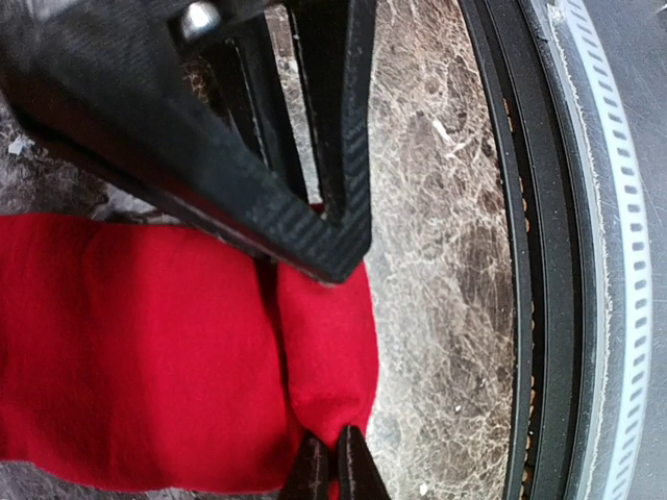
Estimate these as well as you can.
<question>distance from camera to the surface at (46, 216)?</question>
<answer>0.08 m</answer>
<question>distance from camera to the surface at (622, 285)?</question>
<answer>0.14 m</answer>
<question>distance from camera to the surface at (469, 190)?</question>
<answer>0.12 m</answer>
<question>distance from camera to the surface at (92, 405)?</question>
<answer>0.08 m</answer>
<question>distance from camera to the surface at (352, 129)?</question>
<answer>0.07 m</answer>
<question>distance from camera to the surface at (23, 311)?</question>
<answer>0.08 m</answer>
